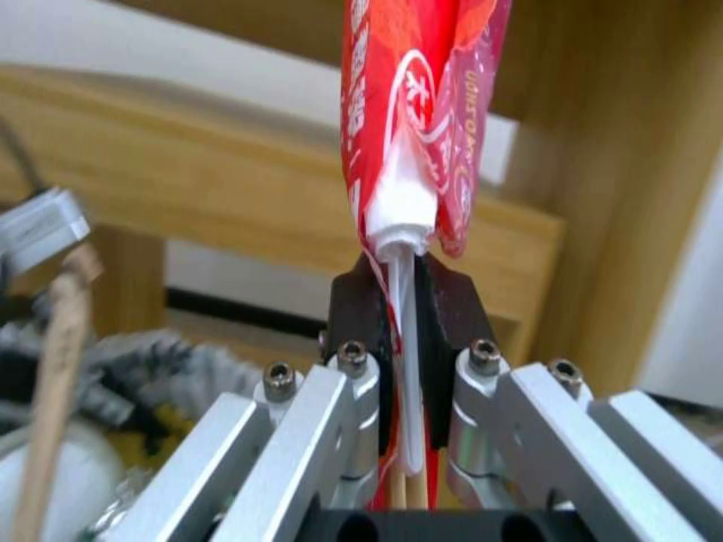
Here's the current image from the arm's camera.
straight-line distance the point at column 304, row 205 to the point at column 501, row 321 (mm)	215
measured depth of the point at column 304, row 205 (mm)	337
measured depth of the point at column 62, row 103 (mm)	307
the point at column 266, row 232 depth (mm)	343
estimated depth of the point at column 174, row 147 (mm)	323
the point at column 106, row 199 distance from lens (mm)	332
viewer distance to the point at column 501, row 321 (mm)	372
